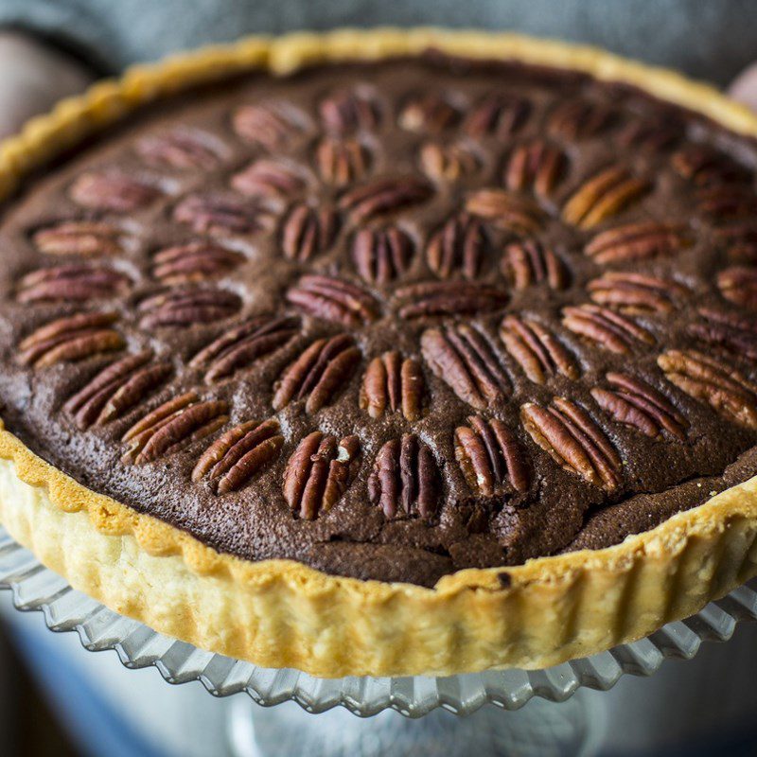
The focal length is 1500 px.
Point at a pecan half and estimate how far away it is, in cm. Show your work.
Position in the image: (71, 284)
Opposite edges: (18, 287), (129, 280)
Size in pixels = sqrt((129 - 18)^2 + (287 - 280)^2) = 111 px
Actual size ≈ 3.2 cm
Depth = focal length * actual size / size in pixels = 1500 * 3.2 / 111 = 43.2 cm
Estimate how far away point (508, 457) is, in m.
0.384
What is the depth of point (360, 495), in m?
0.380
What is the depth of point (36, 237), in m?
0.457
